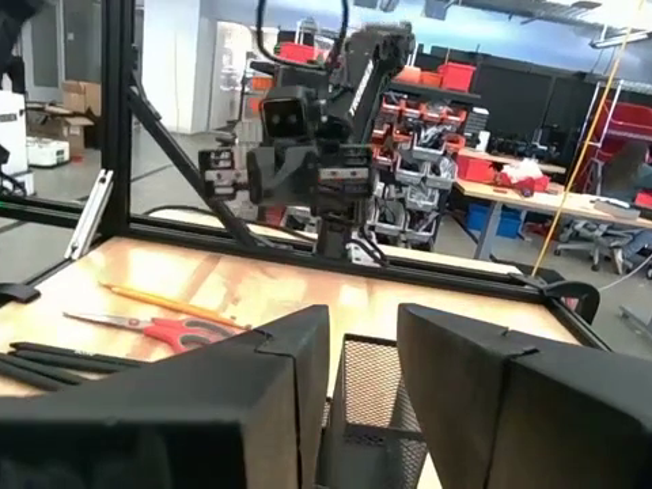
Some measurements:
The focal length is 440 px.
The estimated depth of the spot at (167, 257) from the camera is 2.2ft.
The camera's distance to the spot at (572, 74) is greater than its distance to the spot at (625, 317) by 3.2ft.
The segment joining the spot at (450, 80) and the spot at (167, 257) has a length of 6.2ft.
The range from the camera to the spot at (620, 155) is 11.4ft.
